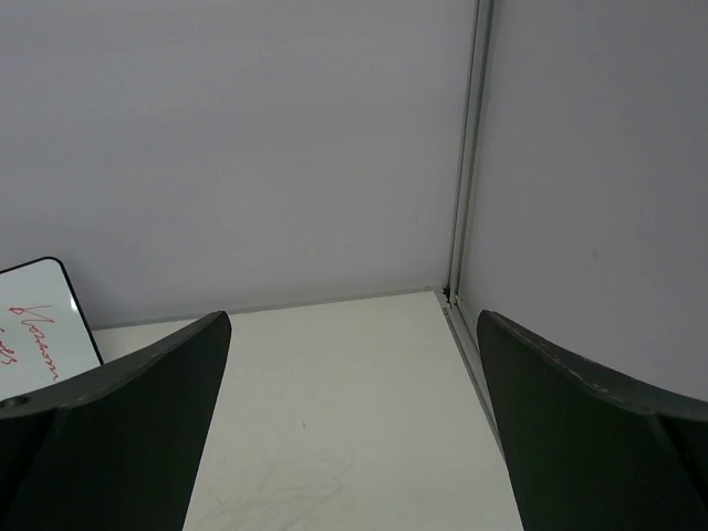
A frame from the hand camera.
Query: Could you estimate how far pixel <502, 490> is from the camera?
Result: 0.611 metres
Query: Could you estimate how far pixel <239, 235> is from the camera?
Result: 0.829 metres
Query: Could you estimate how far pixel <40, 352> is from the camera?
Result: 0.716 metres
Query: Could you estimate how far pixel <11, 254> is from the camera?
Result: 0.790 metres
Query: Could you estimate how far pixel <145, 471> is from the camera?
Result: 0.092 metres
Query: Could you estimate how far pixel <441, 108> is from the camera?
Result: 0.733 metres
